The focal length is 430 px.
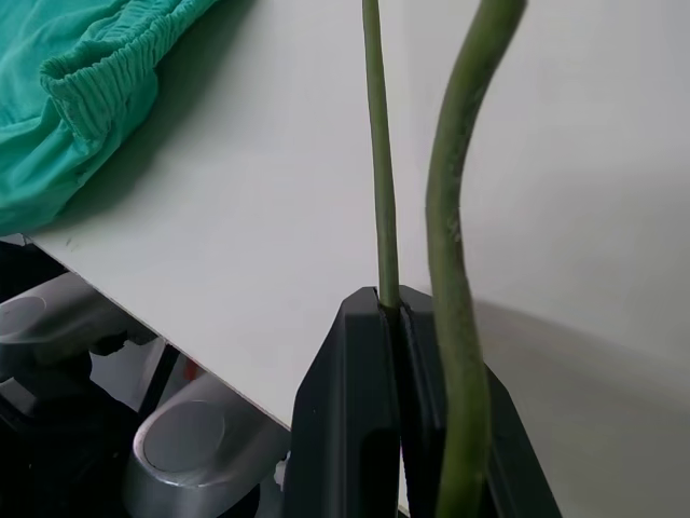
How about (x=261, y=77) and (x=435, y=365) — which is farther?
(x=261, y=77)

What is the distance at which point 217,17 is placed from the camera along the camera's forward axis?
0.571 ft

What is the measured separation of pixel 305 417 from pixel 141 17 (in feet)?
0.529

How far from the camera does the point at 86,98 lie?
148 millimetres

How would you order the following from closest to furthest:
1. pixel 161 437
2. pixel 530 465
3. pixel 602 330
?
pixel 530 465, pixel 602 330, pixel 161 437

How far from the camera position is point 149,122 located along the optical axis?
0.591ft

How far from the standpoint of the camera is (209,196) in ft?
0.529

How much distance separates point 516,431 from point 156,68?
193 mm

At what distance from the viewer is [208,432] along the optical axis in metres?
0.291

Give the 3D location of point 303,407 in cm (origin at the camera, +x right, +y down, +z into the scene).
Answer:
(-0.6, 2.2, 6.4)

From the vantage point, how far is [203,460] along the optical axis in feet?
0.926

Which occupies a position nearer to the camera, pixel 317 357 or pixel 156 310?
pixel 317 357

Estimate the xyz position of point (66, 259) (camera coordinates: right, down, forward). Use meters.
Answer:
(-0.124, 0.000, 0.190)

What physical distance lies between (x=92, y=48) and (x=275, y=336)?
12.4 centimetres

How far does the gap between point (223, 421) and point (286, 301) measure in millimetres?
200

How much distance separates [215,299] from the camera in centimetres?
15.0

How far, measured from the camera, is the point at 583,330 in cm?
9.3

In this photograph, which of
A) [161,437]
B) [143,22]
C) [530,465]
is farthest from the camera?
[161,437]

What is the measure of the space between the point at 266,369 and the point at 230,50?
0.409 feet

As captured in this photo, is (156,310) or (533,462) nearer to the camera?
(533,462)

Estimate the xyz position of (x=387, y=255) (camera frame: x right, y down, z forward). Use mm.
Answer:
(9, -1, 81)

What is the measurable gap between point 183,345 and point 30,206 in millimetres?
83

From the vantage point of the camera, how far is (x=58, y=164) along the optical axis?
0.524ft
